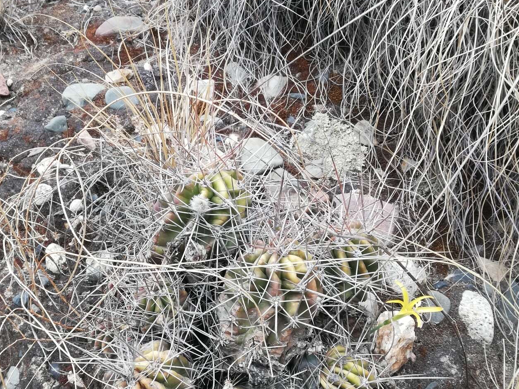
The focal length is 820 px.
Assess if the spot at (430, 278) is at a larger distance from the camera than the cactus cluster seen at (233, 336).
yes
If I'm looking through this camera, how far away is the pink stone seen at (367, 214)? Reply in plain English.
In this image, the depth of the pink stone seen at (367, 214) is roughly 0.683 m.
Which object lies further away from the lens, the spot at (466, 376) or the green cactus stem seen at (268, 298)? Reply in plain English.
Of the spot at (466, 376) and the green cactus stem seen at (268, 298), the one with the larger depth is the spot at (466, 376).
